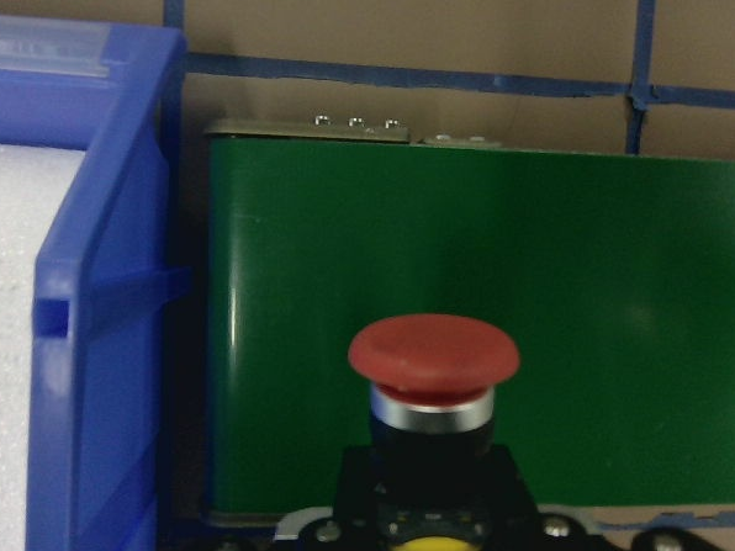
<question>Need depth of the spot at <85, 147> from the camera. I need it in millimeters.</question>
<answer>About 252 millimeters from the camera.</answer>
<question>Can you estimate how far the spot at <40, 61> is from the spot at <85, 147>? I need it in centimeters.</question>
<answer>Just about 4.4 centimeters.</answer>
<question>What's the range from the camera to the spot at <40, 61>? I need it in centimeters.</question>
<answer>Around 21.5 centimeters.</answer>
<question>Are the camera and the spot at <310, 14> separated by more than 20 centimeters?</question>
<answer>yes</answer>
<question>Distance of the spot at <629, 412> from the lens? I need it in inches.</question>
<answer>I'd estimate 9.4 inches.</answer>
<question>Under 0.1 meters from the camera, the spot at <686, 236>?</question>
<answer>no</answer>
